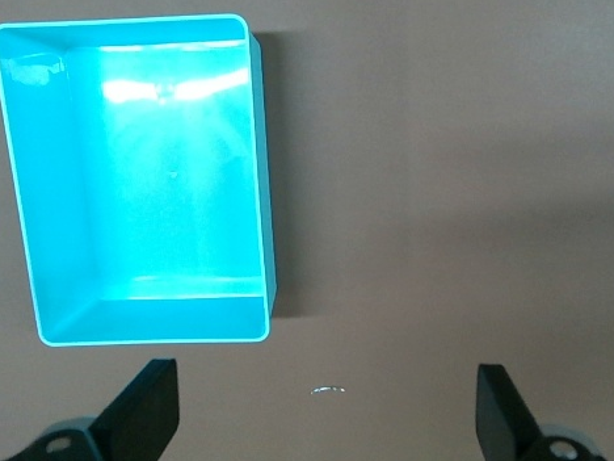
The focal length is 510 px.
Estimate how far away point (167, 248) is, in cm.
61.0
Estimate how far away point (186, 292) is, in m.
0.619
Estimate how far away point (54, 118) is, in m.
0.551
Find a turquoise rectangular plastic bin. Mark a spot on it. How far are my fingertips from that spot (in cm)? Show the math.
Where the fingertips would meet: pixel (327, 392), depth ≈ 16.4 cm
Turquoise rectangular plastic bin: pixel (135, 116), depth ≈ 58.0 cm
Forward = object depth - fingertip depth = 58.0 - 16.4 = 41.6 cm
Right of the fingertips ≈ -24.6 cm
Down from the fingertips ≈ -15.8 cm
Distance = sqrt(forward^2 + right^2 + down^2) = sqrt(41.6^2 + (-24.6)^2 + (-15.8)^2) = 50.8 cm
